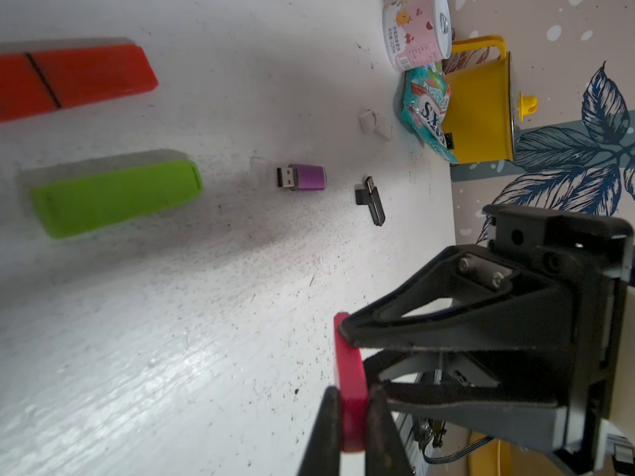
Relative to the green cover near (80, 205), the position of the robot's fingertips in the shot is lower.
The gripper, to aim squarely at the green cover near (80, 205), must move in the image up.
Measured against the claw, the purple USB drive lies left.
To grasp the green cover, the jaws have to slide left.
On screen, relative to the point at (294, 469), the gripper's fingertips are higher.
